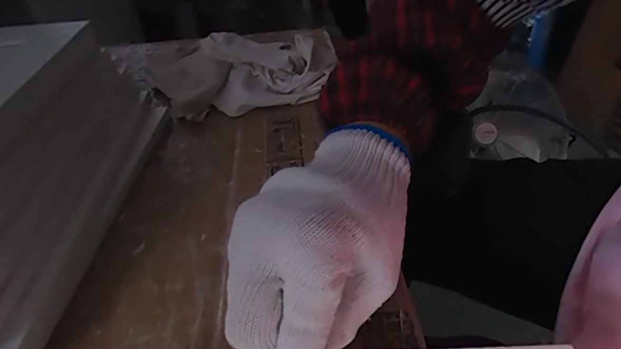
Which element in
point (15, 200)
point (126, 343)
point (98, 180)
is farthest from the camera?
point (98, 180)

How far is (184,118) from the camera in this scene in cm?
41.9

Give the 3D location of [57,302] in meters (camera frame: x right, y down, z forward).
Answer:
(-0.162, 0.082, 0.257)

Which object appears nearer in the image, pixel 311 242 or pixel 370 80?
pixel 311 242

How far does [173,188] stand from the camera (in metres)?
0.35

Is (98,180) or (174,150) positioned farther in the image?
(174,150)

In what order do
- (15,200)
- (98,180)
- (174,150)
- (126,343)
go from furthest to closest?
(174,150) → (98,180) → (15,200) → (126,343)

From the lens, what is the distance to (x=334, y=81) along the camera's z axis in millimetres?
266

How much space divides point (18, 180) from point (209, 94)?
0.667 feet

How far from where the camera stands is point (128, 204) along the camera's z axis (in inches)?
13.09

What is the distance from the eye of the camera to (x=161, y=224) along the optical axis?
312 millimetres

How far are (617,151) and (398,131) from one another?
64.48 inches

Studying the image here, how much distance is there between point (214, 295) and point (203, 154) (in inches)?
6.43

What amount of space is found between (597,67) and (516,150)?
63.4cm

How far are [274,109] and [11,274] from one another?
0.27 meters

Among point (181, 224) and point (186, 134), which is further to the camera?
point (186, 134)

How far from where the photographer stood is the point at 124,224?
1.030 ft

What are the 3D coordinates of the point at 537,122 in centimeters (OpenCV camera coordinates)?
(63.9, -14.7, 113.0)

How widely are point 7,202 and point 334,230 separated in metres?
0.24

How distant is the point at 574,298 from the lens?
0.30m

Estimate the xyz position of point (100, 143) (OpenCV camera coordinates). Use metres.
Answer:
(-0.188, -0.028, 0.360)

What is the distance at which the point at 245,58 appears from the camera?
44.6 centimetres

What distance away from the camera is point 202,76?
0.43m
